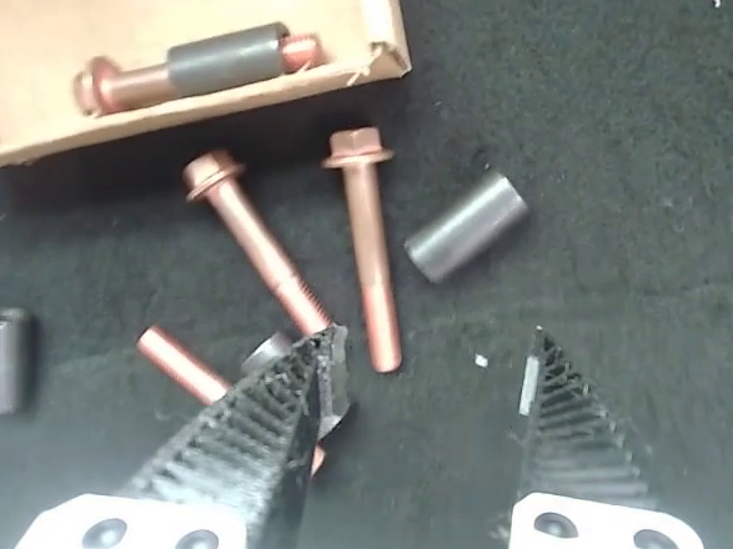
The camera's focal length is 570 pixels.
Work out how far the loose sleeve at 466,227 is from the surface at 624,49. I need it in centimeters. roughly 6.5 cm
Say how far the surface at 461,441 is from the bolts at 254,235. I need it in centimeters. roughly 9.6 cm
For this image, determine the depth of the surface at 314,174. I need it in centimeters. roughly 18.3 cm
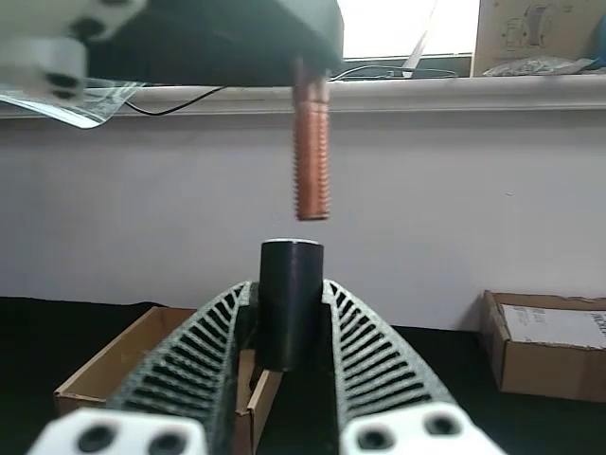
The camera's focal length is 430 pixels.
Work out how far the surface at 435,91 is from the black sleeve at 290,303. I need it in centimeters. roughly 34.6 cm
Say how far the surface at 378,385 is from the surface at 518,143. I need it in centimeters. roughly 41.3 cm
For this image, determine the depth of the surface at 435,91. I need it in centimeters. roughly 40.9 cm
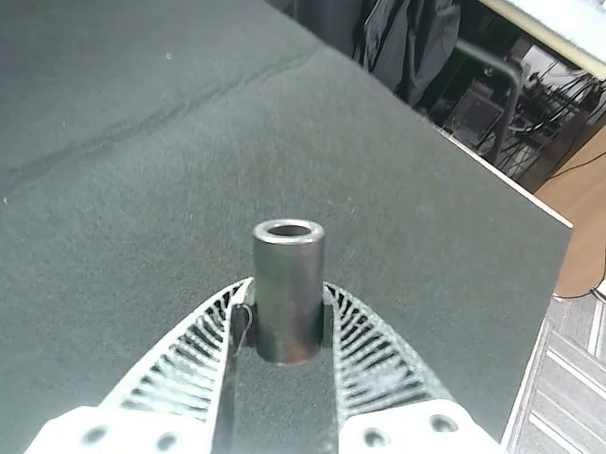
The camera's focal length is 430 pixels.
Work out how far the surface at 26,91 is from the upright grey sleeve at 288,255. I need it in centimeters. roughly 27.8 cm
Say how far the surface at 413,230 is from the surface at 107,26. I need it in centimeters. roughly 31.3 cm
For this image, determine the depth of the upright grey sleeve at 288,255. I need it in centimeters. roughly 11.4 cm
